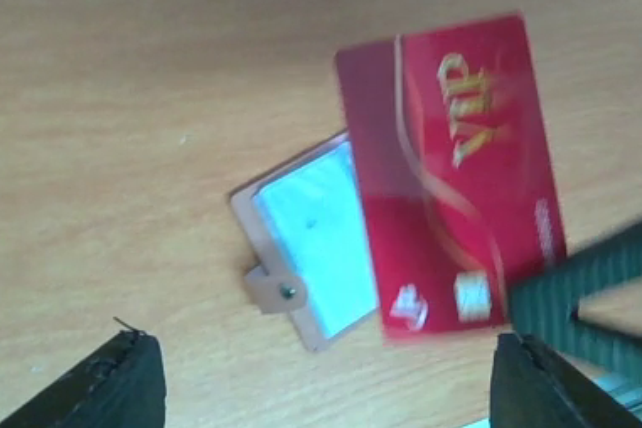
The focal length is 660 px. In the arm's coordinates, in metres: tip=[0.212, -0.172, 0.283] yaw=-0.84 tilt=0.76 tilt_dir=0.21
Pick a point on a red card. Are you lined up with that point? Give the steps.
Red card: at (447, 132)
Going straight down, the gripper lands at: (105, 290)
Error right in the image ≈ 0.064 m
Error up in the image ≈ 0.052 m
Image right, in the arm's axes = (cos(yaw), sin(yaw)) = (cos(-0.84), sin(-0.84)) = (0.667, -0.745)
Image up, in the arm's axes = (-sin(yaw), cos(yaw)) = (0.745, 0.667)
Move = error right · image right + error up · image up = 0.064 · (0.667, -0.745) + 0.052 · (0.745, 0.667) = (0.081, -0.013) m
New position = tip + move = (0.212, -0.172) + (0.081, -0.013) = (0.293, -0.185) m
Length of the move = √(0.081² + (-0.013)²) = 0.082 m
Lined up (within 0.02 m)? 0.082 ≥ 0.02, so no
